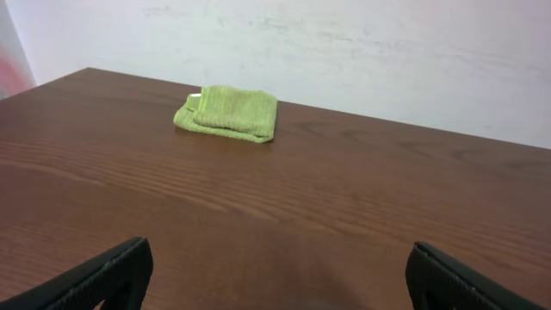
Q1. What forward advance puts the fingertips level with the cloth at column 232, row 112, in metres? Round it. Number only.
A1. 0.39

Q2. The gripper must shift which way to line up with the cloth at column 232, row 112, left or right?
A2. left

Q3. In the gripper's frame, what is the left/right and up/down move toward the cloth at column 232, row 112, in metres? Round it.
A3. left: 0.08 and down: 0.07

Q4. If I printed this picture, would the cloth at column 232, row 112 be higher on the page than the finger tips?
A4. yes

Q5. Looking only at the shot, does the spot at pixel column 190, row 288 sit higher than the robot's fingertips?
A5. no

